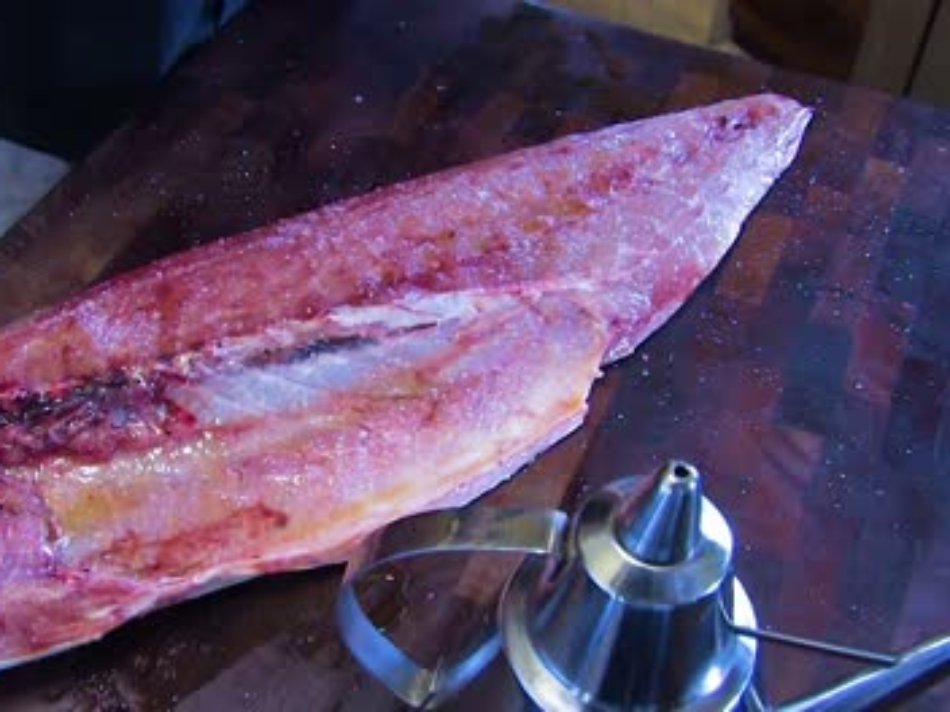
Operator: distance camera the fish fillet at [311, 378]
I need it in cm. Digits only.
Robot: 89.5
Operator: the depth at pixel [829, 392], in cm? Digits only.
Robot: 94.0
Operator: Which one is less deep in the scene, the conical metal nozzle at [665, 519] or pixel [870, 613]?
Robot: conical metal nozzle at [665, 519]
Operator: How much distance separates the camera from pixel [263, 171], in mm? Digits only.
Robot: 1032
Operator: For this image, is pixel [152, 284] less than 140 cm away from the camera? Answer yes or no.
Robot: Yes
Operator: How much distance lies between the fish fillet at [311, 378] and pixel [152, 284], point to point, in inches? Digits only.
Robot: 3.8
